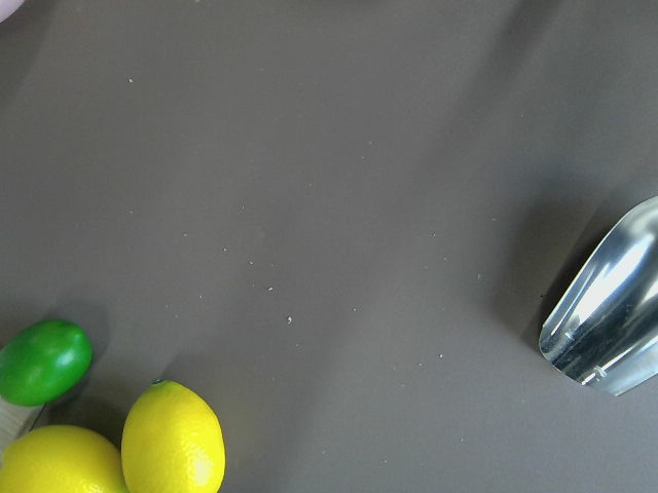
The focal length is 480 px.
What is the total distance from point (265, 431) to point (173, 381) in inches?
3.15

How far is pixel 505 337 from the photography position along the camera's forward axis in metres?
0.341

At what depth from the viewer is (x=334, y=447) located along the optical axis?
1.151 ft

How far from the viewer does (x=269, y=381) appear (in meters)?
0.356

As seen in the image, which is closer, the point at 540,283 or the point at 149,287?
the point at 540,283

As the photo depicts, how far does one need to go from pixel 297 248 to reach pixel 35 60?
0.846 feet

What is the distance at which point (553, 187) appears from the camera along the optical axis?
34.0 cm

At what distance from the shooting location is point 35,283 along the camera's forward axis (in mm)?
372

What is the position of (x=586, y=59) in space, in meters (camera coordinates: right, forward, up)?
(0.184, 0.340, 0.134)

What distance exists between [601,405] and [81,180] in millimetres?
421

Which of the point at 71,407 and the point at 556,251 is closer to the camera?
the point at 556,251

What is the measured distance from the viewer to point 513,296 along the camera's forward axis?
34.2 cm

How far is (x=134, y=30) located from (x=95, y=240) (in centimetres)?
16.7

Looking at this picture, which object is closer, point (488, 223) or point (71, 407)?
point (488, 223)

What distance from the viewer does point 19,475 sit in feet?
1.005

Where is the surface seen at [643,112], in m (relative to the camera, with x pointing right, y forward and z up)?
(0.222, 0.336, 0.094)

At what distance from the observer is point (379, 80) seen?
13.86 inches

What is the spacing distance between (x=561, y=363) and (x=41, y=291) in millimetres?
392

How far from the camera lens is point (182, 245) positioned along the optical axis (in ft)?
1.190

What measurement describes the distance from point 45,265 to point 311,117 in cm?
23.7

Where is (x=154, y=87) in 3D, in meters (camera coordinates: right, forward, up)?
(-0.135, 0.366, 0.121)
